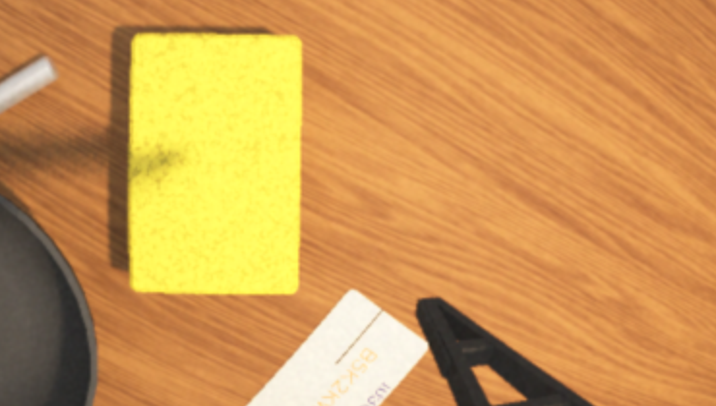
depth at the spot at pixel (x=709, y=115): 31.1 cm
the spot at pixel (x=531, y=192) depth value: 28.4 cm
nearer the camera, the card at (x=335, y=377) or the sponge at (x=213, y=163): the sponge
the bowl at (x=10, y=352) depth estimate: 23.0 cm
